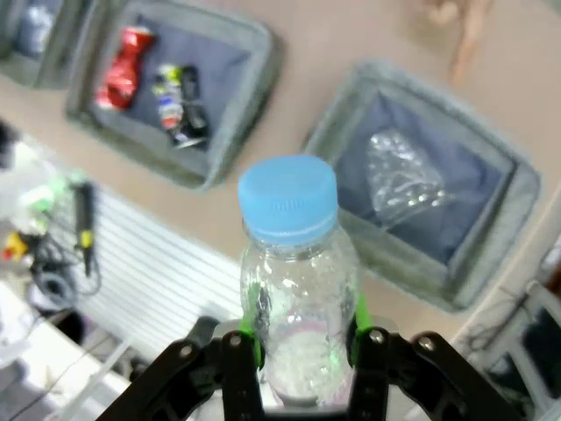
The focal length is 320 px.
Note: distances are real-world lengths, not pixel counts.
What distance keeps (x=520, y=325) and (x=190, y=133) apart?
160.6 cm

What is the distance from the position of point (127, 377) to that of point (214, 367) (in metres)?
0.901

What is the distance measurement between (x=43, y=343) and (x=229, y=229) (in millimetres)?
852

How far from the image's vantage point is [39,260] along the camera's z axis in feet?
2.634

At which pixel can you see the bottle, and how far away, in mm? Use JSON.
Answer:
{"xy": [297, 273], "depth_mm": 102}

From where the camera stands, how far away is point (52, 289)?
0.823 metres

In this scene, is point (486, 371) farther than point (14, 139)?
Yes

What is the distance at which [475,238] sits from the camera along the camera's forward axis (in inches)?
15.34

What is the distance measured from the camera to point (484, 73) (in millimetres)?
335

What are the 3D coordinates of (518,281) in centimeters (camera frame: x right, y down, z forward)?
(117.3, 30.4, 123.9)

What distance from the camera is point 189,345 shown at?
104mm

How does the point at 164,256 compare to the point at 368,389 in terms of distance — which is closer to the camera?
the point at 368,389

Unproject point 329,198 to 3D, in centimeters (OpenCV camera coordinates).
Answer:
(1.5, -0.6, 9.4)

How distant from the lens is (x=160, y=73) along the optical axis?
37.7 cm

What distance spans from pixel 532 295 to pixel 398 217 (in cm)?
134.3

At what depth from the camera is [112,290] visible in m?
0.777

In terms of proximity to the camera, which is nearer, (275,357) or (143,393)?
(143,393)

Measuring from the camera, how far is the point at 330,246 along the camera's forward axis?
104 millimetres
